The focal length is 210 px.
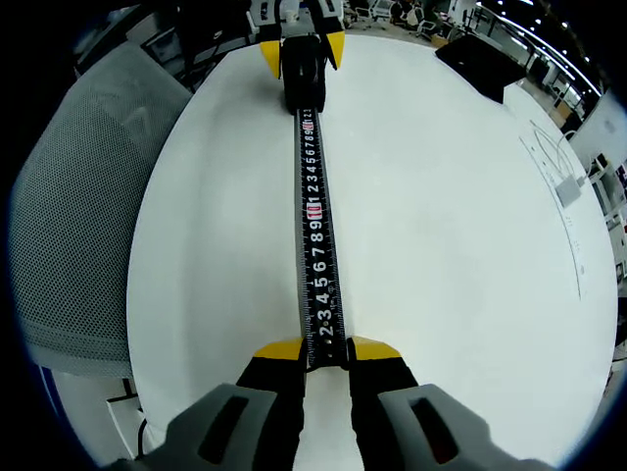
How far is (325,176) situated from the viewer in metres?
0.159

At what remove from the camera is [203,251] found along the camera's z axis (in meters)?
0.150

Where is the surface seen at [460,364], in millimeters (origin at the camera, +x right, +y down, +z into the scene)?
(108, 96, 113)

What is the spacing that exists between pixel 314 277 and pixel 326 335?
0.036 metres

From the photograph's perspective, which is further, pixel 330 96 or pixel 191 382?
pixel 330 96

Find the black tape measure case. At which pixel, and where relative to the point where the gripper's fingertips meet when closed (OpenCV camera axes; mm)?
[301, 67], offset (-24, -230, 24)

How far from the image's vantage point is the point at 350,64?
26.2 centimetres

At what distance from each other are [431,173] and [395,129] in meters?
0.066

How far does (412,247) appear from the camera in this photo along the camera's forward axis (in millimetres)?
147

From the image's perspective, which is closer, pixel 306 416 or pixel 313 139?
pixel 306 416

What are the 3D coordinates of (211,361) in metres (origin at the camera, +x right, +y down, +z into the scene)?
(-0.082, 0.090, 0.120)

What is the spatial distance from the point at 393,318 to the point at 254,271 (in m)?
0.103

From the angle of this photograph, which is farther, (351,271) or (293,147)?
(293,147)

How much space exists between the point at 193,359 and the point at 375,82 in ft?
1.270

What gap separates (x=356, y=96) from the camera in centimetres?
21.7

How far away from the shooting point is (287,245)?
15.0 centimetres

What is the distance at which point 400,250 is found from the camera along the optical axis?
0.481 ft

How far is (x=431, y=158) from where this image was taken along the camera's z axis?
179mm
